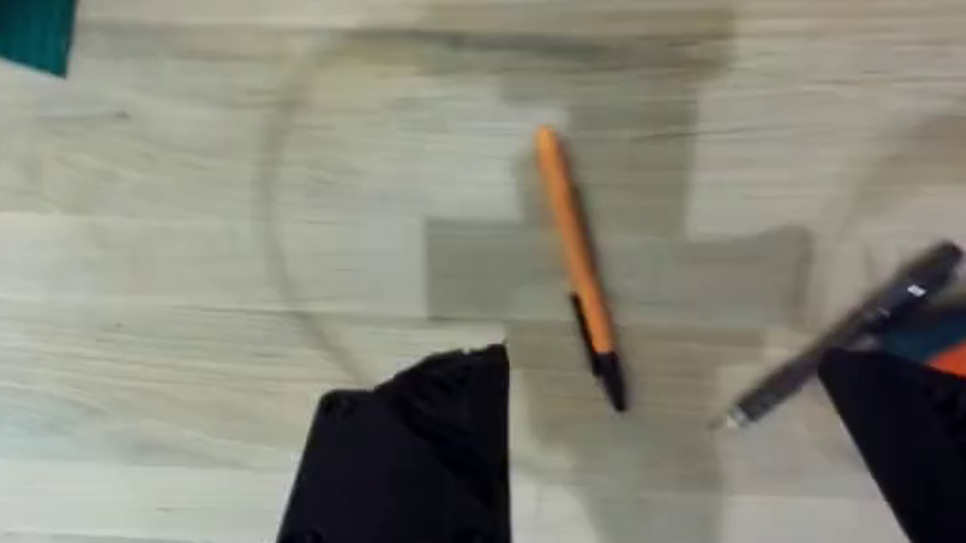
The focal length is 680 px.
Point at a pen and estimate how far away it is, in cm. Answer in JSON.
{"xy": [589, 307], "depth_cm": 33.8}
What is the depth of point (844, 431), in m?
0.35
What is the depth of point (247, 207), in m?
0.34
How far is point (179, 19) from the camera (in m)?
0.32
